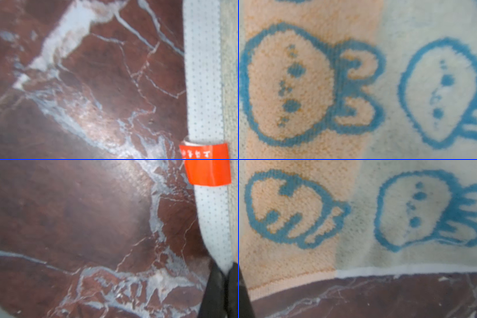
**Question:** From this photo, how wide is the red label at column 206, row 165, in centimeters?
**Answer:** 2.0 cm

